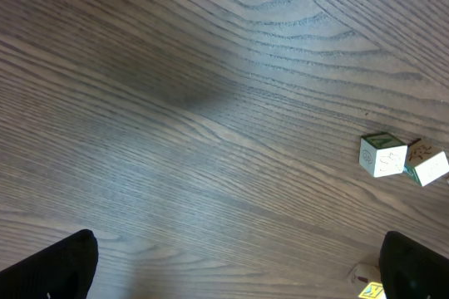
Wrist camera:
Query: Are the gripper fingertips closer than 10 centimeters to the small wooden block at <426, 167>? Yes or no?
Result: No.
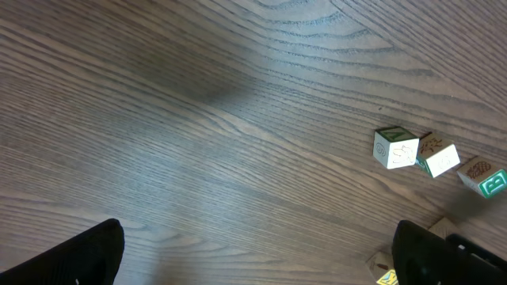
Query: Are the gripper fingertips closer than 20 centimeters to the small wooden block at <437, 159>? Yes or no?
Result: No.
